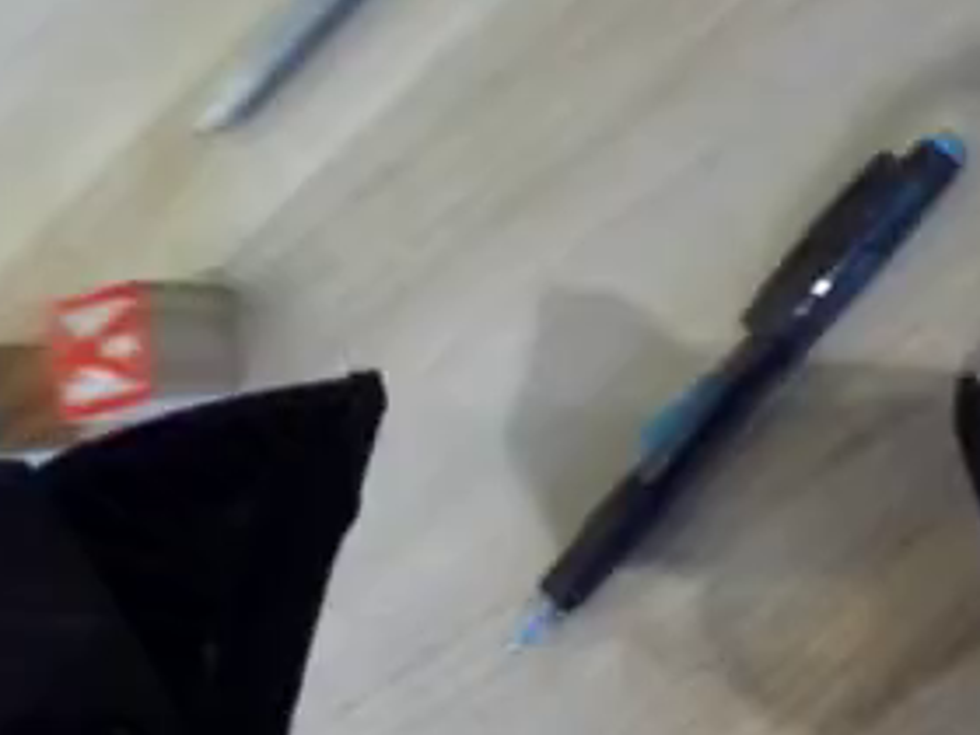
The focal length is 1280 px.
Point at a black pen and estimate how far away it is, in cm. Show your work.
Location: (887, 201)
Edges: (515, 644), (940, 134)
Span in pixels = √((940 − 515)² + (644 − 134)²) = 664 px
True span ≈ 14.7 cm
Distance from the camera = focal length × true span / span in pixels = 1280 × 14.7 / 664 = 28.3 cm
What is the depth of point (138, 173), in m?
0.346
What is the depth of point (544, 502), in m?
0.294
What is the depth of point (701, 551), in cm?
27.9
